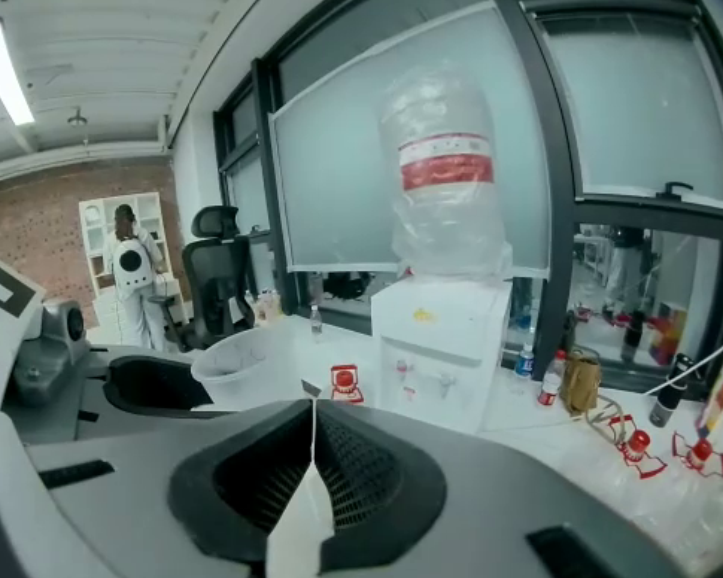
Find the depth of the spot at pixel [227, 385]. -> 0.10 m
Which one is less deep in the scene, the spot at pixel [355, 334] or the spot at pixel [358, 133]? -> The spot at pixel [358, 133]
How far is the spot at pixel [212, 116] located from the spot at pixel [175, 258]? -> 1.81 m
